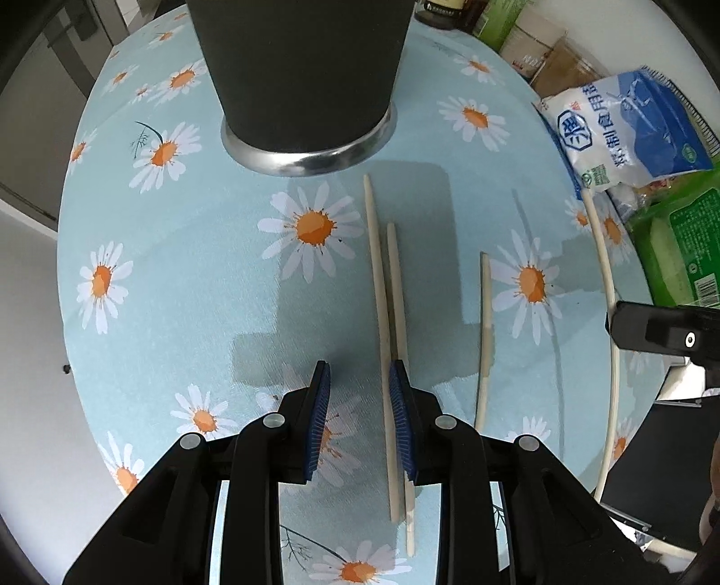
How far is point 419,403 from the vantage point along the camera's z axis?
0.297 ft

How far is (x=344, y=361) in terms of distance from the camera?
13.0 centimetres

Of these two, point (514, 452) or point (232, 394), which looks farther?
point (232, 394)

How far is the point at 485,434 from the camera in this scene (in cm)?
13.0

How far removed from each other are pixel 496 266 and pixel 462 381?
0.223ft

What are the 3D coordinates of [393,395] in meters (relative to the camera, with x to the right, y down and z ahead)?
(0.014, 0.041, 0.115)

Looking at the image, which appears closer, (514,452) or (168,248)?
(514,452)

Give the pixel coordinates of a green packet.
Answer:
(679,238)

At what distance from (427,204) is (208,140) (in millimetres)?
150

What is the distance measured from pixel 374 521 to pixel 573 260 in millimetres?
210

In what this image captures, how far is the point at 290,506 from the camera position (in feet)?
0.37

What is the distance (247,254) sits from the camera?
0.438 ft

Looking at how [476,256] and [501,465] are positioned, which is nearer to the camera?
[501,465]

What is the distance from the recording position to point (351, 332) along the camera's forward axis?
0.13m

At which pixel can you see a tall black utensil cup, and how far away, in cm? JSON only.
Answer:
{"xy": [299, 72], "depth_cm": 8.2}

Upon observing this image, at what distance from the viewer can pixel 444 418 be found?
0.257ft

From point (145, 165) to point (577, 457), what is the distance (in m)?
0.38

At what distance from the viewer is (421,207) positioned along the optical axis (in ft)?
0.48

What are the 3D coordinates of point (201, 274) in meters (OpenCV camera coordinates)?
(-0.085, -0.014, 0.129)
